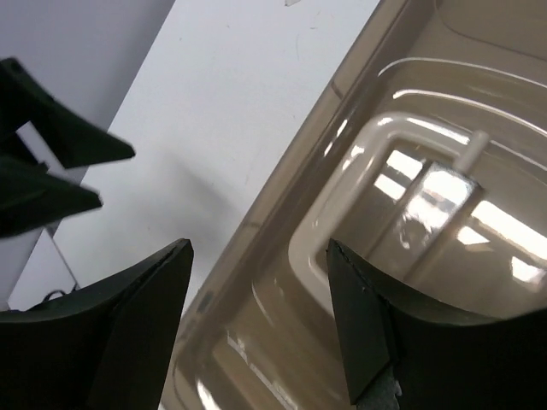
Question: Quick check: how far is the spot at (198, 46) from the spot at (286, 106)?
a. 0.235 m
b. 0.506 m
Answer: a.

Question: Find the depth of the spot at (185, 260).
a. 0.075 m
b. 0.143 m
c. 0.275 m
d. 0.528 m
Answer: b.

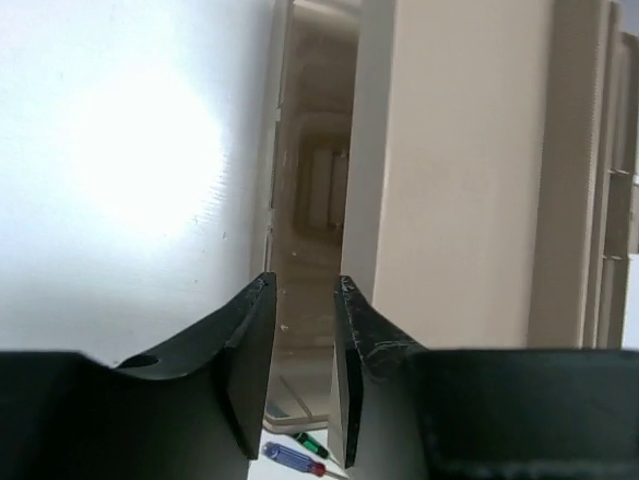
Question: Quick check: how far is the spot at (626, 197) from the spot at (540, 133)?
a. 0.275 m
b. 0.147 m
Answer: a.

Question: Find the depth of the spot at (425, 319).
a. 0.159 m
b. 0.274 m
Answer: b.

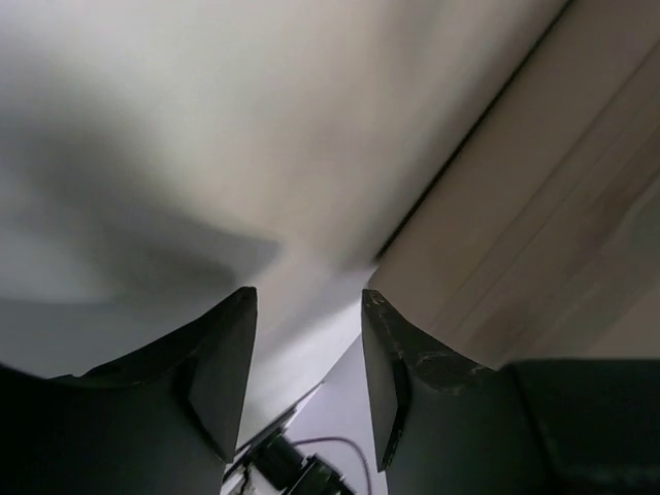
Question: Quick check: how far is the spot at (279, 18) from the spot at (93, 150)?
a. 0.042 m
b. 0.080 m
c. 0.150 m
Answer: a.

Question: Find the depth of the spot at (245, 257).
a. 0.086 m
b. 0.058 m
c. 0.128 m
d. 0.039 m
Answer: c.

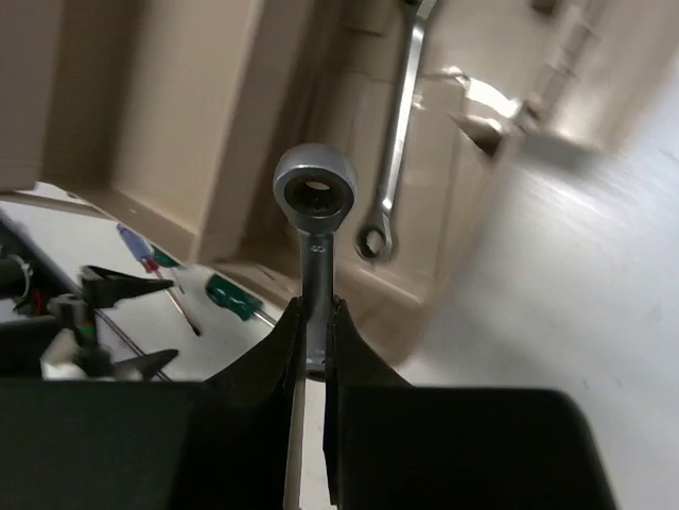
Question: Quick check: how far is the spot at (343, 63) from the spot at (203, 244)?
a. 0.069 m
b. 0.039 m
c. 0.120 m
d. 0.209 m
Answer: d.

Question: Find the depth of the spot at (148, 375).
a. 0.082 m
b. 0.173 m
c. 0.366 m
Answer: c.

